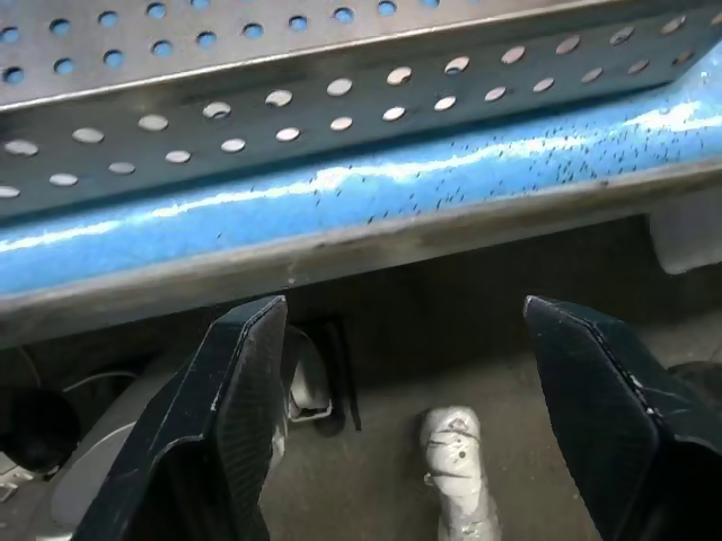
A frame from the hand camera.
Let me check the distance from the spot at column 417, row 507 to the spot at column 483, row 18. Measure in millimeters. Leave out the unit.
822
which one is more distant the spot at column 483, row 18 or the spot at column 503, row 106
spot at column 503, row 106
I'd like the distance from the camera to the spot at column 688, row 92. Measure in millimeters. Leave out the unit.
150
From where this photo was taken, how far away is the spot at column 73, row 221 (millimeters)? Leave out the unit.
134
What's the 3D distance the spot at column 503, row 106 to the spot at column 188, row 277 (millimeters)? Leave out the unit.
114
